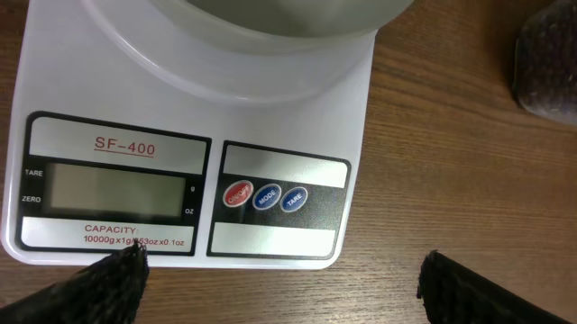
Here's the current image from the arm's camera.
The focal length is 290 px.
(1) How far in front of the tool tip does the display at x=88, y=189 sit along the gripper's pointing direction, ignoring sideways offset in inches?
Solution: Roughly 1.3 inches
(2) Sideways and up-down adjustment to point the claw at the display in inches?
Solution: Left: 3.2 inches, then up: 0.4 inches
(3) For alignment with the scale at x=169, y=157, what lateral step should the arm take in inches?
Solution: Left: 2.0 inches
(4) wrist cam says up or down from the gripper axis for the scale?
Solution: Up
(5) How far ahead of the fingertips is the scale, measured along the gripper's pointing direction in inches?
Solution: Roughly 1.8 inches
